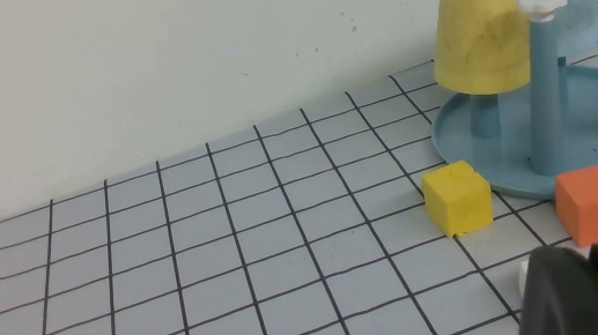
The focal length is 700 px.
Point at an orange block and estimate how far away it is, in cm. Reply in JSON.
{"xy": [595, 200], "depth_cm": 44.2}
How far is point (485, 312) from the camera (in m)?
0.426
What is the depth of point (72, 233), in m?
0.571
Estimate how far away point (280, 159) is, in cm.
61.0
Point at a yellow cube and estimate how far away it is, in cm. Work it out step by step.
Position in the image: (456, 192)
Opposite edges: (448, 166), (470, 231)
Apparent size = √((470 - 448)² + (231 - 166)²) = 69 px
Physical size ≈ 4.7 cm
Depth = focal length × physical size / apparent size = 700 × 4.7 / 69 = 47.7 cm
